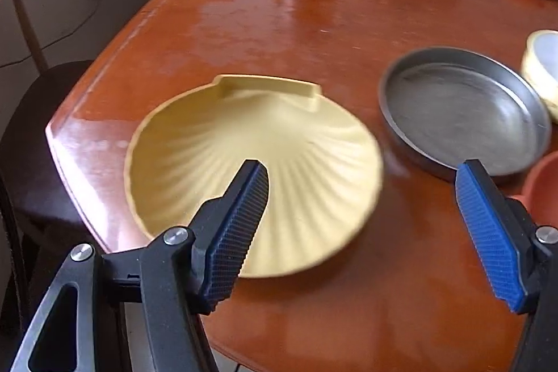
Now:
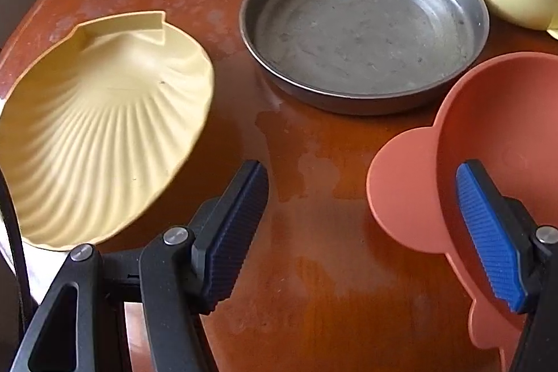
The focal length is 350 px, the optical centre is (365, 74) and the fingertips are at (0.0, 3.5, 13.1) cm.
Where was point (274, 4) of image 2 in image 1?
[393, 90]
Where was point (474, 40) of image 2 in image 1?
[537, 137]
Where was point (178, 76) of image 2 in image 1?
[332, 141]
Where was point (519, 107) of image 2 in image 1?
out of view
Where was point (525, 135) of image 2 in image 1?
out of view
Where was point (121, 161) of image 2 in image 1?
[284, 210]
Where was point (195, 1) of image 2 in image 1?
[319, 73]
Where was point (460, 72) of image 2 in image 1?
[533, 161]
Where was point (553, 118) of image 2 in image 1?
out of view
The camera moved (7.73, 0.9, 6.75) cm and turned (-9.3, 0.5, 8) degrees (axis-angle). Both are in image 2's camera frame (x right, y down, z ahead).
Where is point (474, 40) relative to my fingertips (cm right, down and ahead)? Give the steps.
Match in image 1: (537, 137)
Lens distortion: too large to triangulate
Depth by eye ≈ 19.2 cm
Right of the camera ≈ 6.2 cm
Down from the camera ≈ -1.9 cm
Offset = (right, down, depth) - fingertips = (6.2, -1.9, 19.2) - (0.0, 3.5, 13.1) = (6.2, -5.4, 6.1) cm
Would the fingertips close on that exact spot? no
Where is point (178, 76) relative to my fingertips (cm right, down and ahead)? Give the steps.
Match in image 1: (332, 141)
Lens distortion: too large to triangulate
Depth by eye ≈ 16.6 cm
Right of the camera ≈ -9.9 cm
Down from the camera ≈ 0.1 cm
Offset = (right, down, depth) - fingertips = (-9.9, 0.1, 16.6) - (0.0, 3.5, 13.1) = (-9.9, -3.4, 3.5) cm
Would the fingertips close on that exact spot? no
